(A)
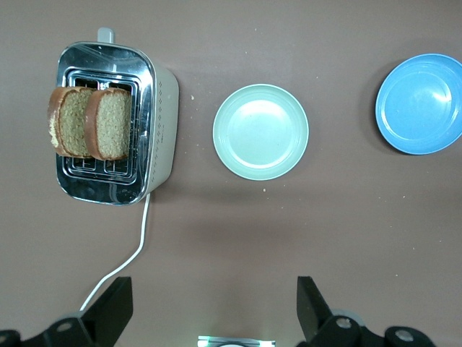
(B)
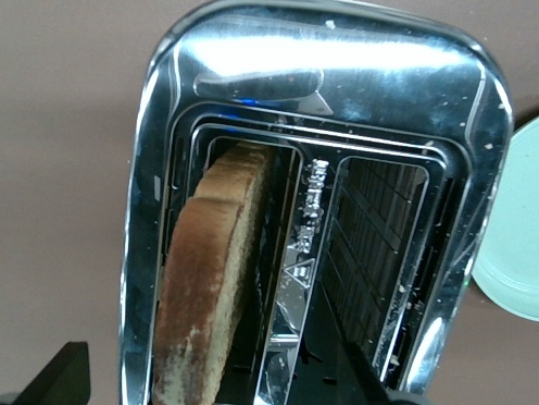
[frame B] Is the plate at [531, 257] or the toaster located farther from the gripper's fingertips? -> plate
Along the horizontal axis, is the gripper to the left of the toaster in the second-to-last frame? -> no
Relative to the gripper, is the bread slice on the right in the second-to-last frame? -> no
